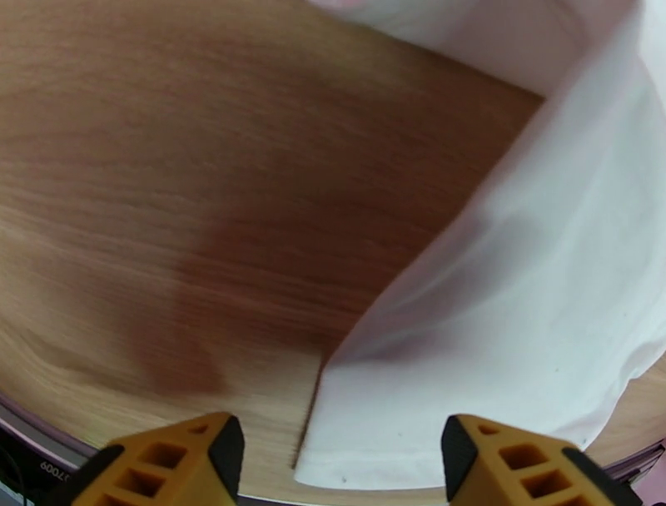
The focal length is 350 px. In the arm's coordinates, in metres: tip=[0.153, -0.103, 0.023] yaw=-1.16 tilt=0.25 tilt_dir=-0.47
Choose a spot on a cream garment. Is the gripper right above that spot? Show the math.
Cream garment: at (524, 320)
Going straight down, the gripper lands at: (333, 392)
Error right in the picture ~ 0.070 m
Error up in the picture ~ 0.018 m
Picture right, in the arm's axes = (cos(yaw), sin(yaw)) = (cos(-1.16), sin(-1.16)) = (0.399, -0.917)
Picture up, in the arm's axes = (-sin(yaw), cos(yaw)) = (0.917, 0.399)
Move = error right * picture right + error up * picture up = 0.070 * (0.399, -0.917) + 0.018 * (0.917, 0.399) = (0.044, -0.057) m
Goal = tip + move = (0.153, -0.103) + (0.044, -0.057) = (0.197, -0.160) m
Distance to move = sqrt(0.044**2 + (-0.057)**2) = 0.072 m
Lined up (within 0.02 m)? 0.072 >= 0.02, so no
